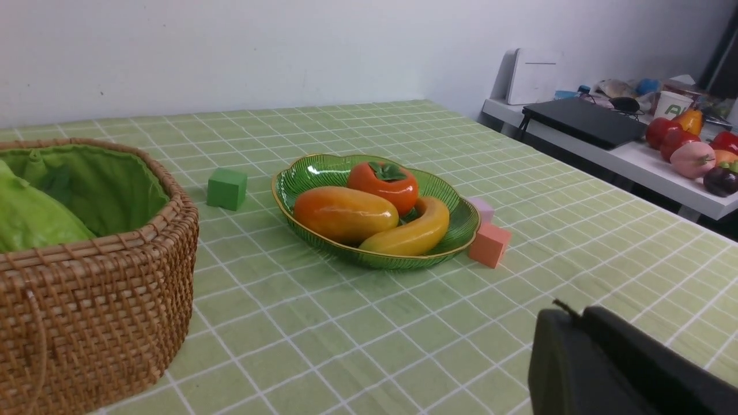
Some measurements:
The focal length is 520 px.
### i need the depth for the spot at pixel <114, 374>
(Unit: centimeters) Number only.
34.0

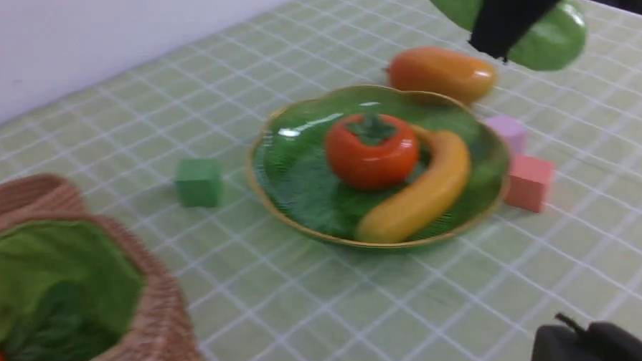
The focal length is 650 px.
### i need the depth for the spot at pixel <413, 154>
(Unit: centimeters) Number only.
60.6

